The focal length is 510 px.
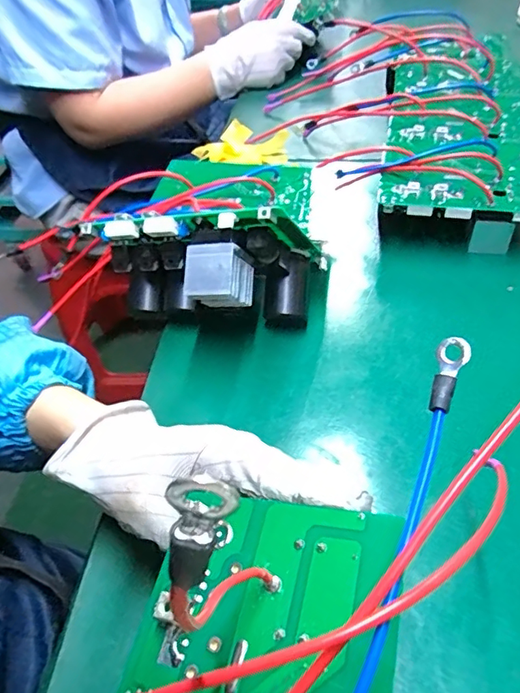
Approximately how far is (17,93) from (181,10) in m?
0.30

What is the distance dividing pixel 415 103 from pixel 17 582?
0.57 meters

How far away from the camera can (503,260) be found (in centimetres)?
46.3

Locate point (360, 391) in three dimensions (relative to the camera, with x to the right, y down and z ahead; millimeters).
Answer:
(76, 34, 370)

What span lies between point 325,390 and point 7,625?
10.20 inches

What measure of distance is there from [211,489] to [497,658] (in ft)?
0.56

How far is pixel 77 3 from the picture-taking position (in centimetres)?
65.3

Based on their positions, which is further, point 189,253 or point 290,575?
point 189,253

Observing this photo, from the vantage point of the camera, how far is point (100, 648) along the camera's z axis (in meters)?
0.27

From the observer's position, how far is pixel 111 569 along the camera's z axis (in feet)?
0.96

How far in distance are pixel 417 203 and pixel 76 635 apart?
40.4 centimetres

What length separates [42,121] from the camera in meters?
0.79

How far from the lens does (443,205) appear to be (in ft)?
1.42

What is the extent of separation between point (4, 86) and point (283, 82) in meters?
0.41

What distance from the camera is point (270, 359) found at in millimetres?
402

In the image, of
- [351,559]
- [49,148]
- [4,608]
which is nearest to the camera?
[351,559]

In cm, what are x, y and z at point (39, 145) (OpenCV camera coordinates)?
(-32.9, -30.2, 81.9)

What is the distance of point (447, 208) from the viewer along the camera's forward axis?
43.4 centimetres

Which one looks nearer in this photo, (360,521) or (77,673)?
(360,521)

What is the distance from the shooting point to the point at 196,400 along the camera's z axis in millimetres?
375

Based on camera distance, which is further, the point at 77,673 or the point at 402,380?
the point at 402,380

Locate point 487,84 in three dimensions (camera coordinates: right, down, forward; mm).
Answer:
(270, -307, 589)

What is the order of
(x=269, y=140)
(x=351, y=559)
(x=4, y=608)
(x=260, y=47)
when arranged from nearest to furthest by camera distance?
(x=351, y=559) < (x=4, y=608) < (x=269, y=140) < (x=260, y=47)
